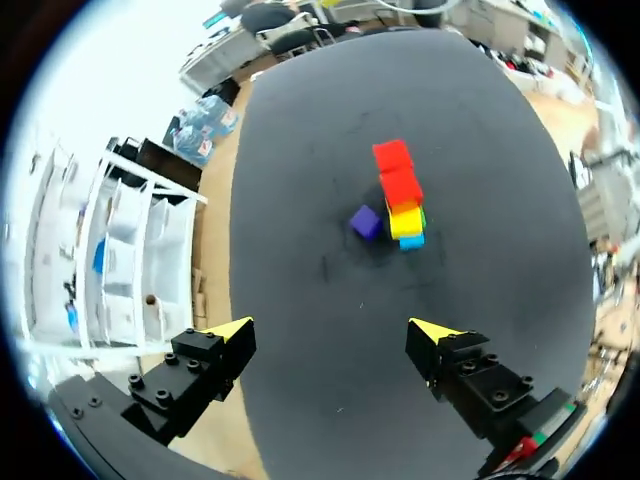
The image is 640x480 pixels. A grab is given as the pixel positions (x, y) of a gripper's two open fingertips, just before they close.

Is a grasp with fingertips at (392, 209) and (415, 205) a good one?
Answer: No

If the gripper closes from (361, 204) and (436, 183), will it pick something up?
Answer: Yes

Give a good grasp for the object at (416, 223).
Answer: [[373, 200], [425, 190]]

